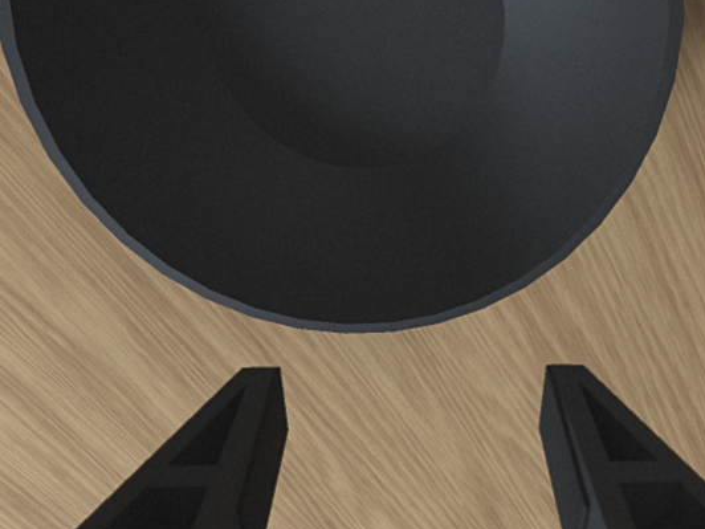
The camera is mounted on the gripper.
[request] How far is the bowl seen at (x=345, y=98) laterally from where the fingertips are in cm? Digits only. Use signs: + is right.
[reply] -1.8
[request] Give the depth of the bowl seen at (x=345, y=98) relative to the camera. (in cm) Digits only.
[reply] 17.0
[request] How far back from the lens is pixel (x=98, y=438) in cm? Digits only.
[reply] 23.2
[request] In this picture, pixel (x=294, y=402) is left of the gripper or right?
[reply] left
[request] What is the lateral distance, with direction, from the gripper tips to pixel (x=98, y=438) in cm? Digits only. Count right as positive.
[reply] -11.3
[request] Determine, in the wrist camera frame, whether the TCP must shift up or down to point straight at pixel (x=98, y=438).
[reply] down
